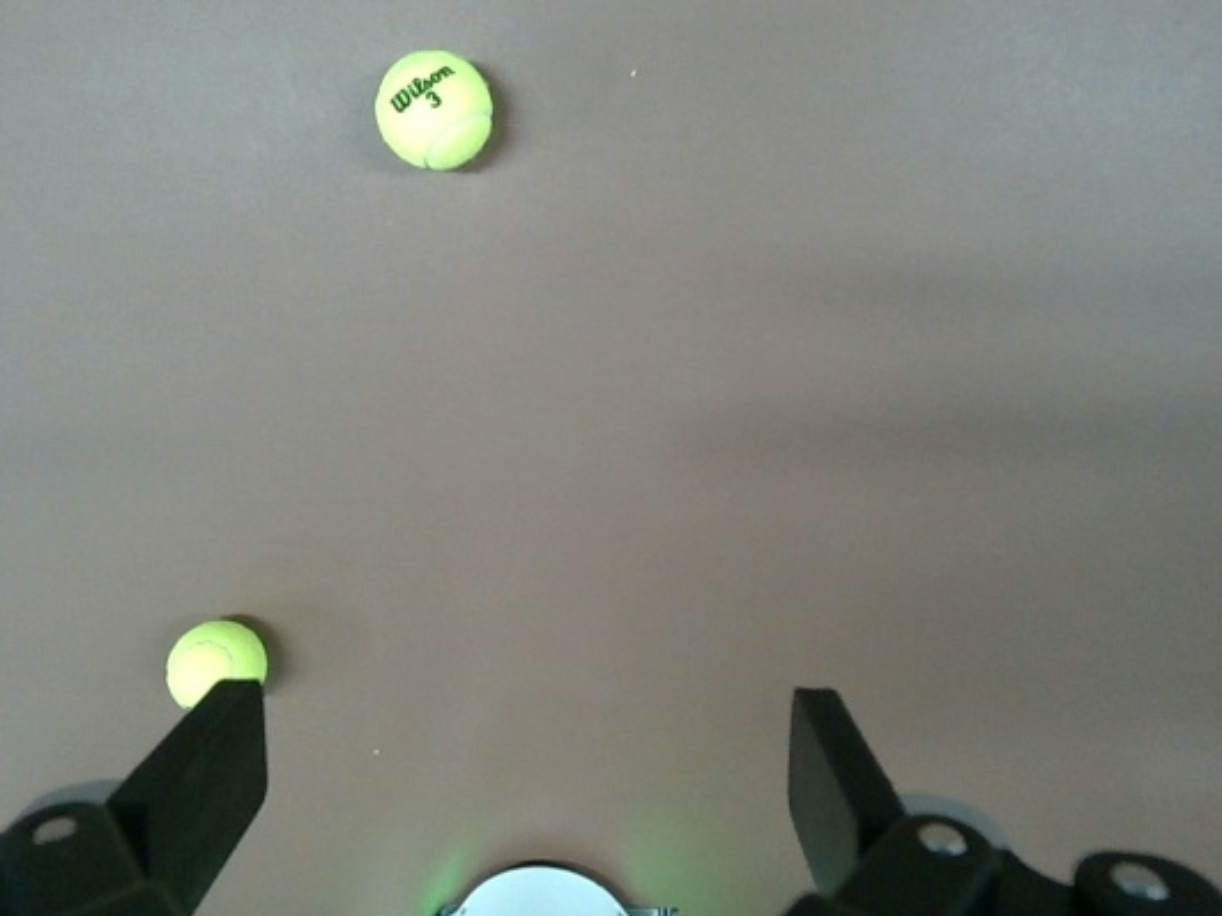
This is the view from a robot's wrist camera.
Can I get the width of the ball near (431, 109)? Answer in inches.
The real-world width of the ball near (431, 109) is close to 3 inches.
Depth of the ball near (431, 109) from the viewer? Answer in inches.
In this image, the depth of the ball near (431, 109) is roughly 20 inches.
